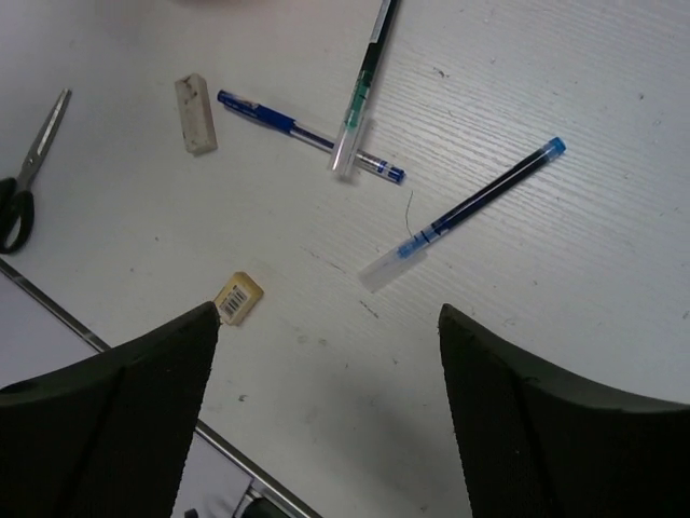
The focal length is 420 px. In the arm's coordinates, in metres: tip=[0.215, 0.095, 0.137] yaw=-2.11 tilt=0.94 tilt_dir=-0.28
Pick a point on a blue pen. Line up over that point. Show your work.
Blue pen: at (399, 259)
Where the gripper would land: (399, 293)
Offset right in the image ≈ 0.000 m
Offset up in the image ≈ 0.022 m
Image right, in the arm's axes = (cos(yaw), sin(yaw)) = (cos(-2.11), sin(-2.11)) = (-0.513, -0.858)
Image up, in the arm's axes = (-sin(yaw), cos(yaw)) = (0.858, -0.513)
Move = offset right × image right + offset up × image up = 0.000 × (-0.513, -0.858) + 0.022 × (0.858, -0.513) = (0.019, -0.011) m
New position = tip + move = (0.215, 0.095) + (0.019, -0.011) = (0.234, 0.084) m
Distance to move = √(0.019² + (-0.011)²) = 0.022 m
Lined up to begin with (within 0.02 m)? 0.022 ≥ 0.02, so no
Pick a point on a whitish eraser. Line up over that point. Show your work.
Whitish eraser: at (190, 89)
Where the gripper would land: (399, 293)
Offset right in the image ≈ -0.152 m
Offset up in the image ≈ 0.145 m
Image right, in the arm's axes = (cos(yaw), sin(yaw)) = (cos(-2.11), sin(-2.11)) = (-0.513, -0.858)
Image up, in the arm's axes = (-sin(yaw), cos(yaw)) = (0.858, -0.513)
Move = offset right × image right + offset up × image up = -0.152 × (-0.513, -0.858) + 0.145 × (0.858, -0.513) = (0.202, 0.056) m
New position = tip + move = (0.215, 0.095) + (0.202, 0.056) = (0.417, 0.151) m
Distance to move = √(0.202² + 0.056²) = 0.210 m
Lined up to begin with (within 0.02 m)? 0.210 ≥ 0.02, so no
